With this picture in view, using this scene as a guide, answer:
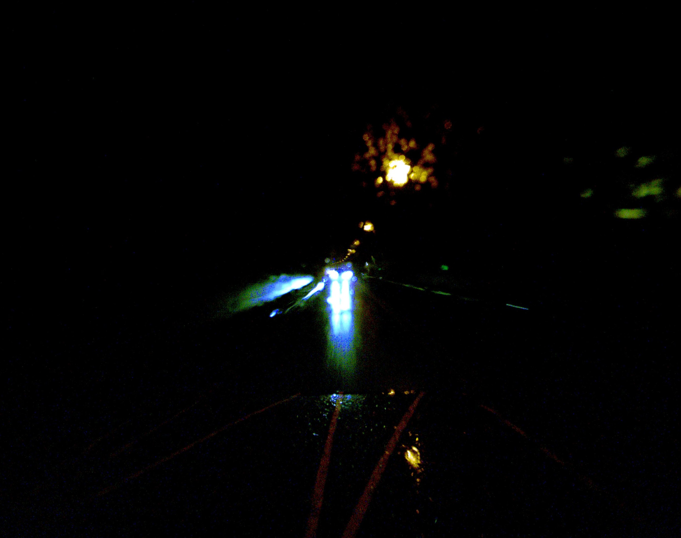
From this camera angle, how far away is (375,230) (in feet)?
73.7

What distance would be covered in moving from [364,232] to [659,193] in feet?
64.5

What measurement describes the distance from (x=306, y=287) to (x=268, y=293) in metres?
8.99

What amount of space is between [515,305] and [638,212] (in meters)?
4.83

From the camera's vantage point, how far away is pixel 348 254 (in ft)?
207

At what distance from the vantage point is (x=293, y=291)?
1612 cm

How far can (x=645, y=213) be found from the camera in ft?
17.8

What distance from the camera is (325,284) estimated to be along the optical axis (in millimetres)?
26837

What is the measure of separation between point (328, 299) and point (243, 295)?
5.51 metres

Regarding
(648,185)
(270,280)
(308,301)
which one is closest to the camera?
(648,185)

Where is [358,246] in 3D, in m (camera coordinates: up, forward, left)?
(4.21, 40.63, -2.88)

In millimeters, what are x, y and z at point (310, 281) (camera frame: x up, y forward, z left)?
(-1039, 25154, 3315)

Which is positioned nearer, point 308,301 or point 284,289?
point 308,301

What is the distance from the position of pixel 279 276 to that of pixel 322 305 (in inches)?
140

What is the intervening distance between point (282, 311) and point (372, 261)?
4329 centimetres

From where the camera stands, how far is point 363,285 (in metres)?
21.3

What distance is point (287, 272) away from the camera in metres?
15.4

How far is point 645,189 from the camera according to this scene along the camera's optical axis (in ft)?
17.5

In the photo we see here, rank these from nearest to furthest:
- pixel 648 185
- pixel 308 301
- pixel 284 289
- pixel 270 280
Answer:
1. pixel 648 185
2. pixel 270 280
3. pixel 308 301
4. pixel 284 289

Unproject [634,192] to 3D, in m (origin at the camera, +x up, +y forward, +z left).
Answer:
(1.83, 5.50, -6.75)

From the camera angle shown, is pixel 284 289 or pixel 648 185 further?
pixel 284 289

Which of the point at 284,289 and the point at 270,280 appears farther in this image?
the point at 284,289

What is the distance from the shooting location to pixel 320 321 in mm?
7676
